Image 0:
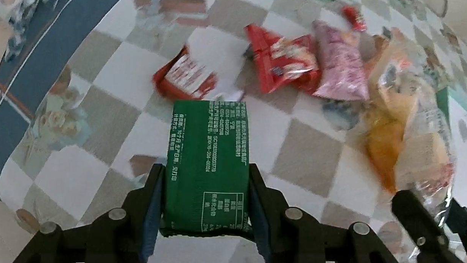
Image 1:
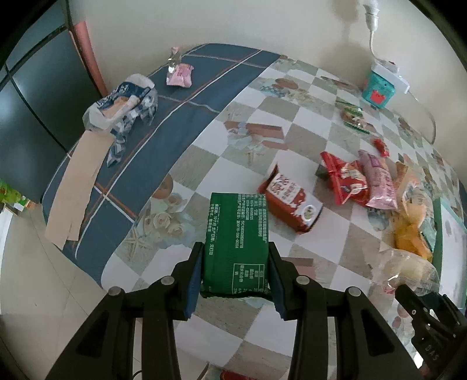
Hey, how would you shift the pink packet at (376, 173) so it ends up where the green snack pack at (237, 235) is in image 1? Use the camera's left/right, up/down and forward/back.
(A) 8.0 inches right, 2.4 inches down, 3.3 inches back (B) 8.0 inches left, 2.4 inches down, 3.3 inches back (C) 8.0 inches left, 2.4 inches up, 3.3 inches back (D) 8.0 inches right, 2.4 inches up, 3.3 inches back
B
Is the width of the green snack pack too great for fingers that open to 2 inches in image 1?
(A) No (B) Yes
A
